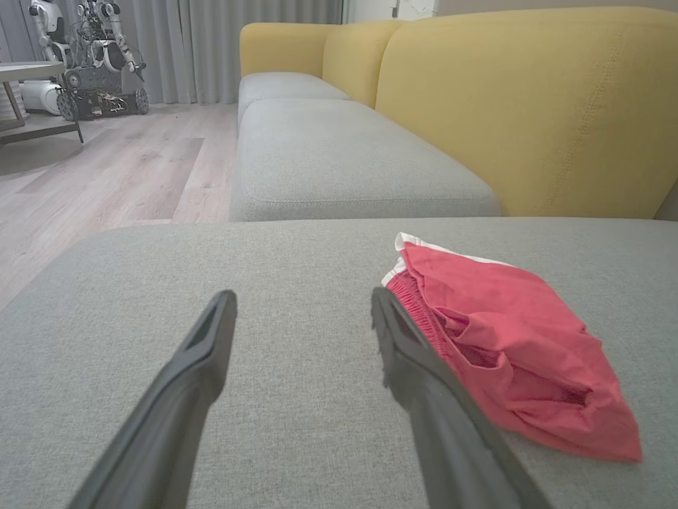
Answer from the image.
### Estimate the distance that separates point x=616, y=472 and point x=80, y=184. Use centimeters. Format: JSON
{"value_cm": 192.1}

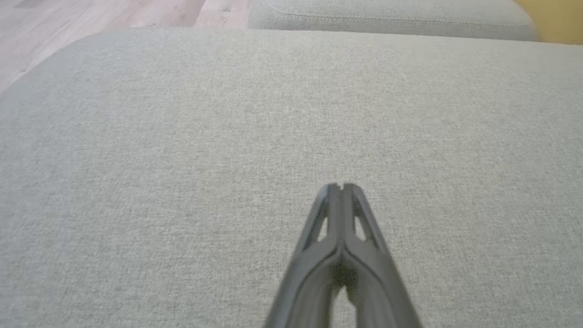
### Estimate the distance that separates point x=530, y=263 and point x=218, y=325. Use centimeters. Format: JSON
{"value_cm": 18.4}

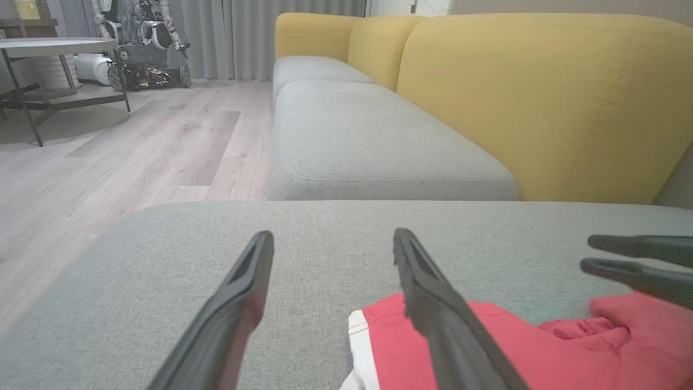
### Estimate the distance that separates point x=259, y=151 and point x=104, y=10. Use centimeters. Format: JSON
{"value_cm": 247.4}

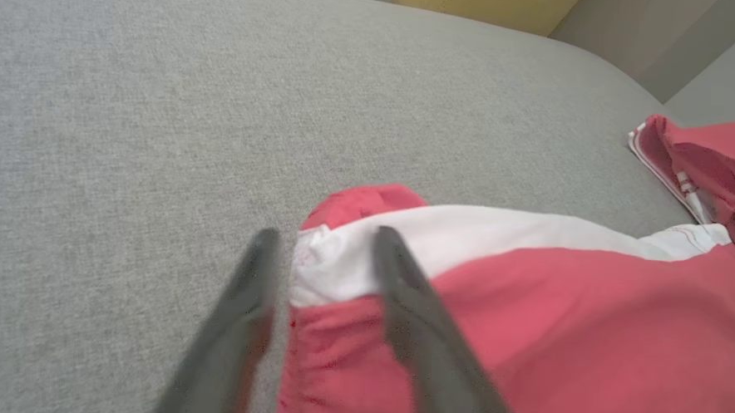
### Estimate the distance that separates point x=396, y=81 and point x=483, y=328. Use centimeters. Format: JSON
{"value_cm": 20.0}

